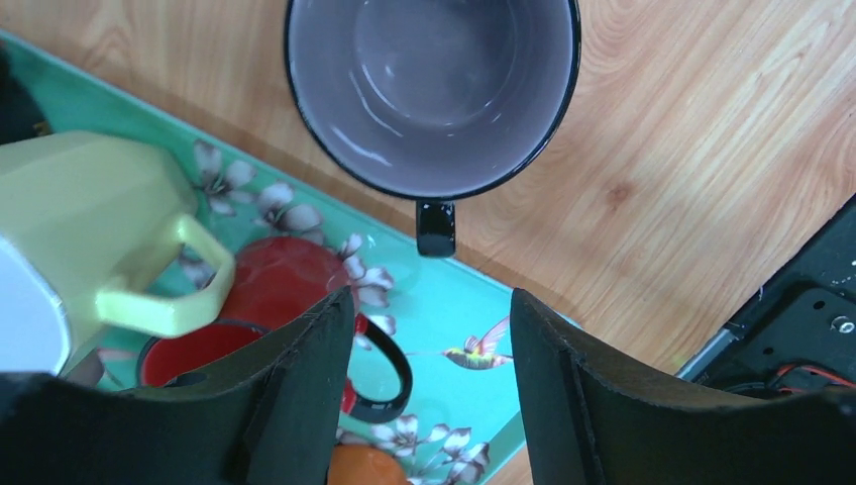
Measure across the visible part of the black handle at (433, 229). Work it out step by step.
Actual size ≈ 1.5 cm
Edges: (416, 229), (454, 229)
Size in pixels = 454 − 416 = 38 px
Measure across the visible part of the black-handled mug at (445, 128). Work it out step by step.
Actual size ≈ 7.8 cm
Edges: (308, 128), (556, 128)
Size in pixels = 556 − 308 = 248 px
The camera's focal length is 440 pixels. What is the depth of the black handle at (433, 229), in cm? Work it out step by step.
Distance = focal length × actual size ÷ size in pixels = 440 × 1.5 ÷ 38 = 17.4 cm
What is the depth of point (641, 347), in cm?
29.1
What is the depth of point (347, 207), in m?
0.241
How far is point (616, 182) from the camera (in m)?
0.236
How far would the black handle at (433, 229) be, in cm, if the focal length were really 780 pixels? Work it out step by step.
Distance = focal length × actual size ÷ size in pixels = 780 × 1.5 ÷ 38 = 30.8 cm
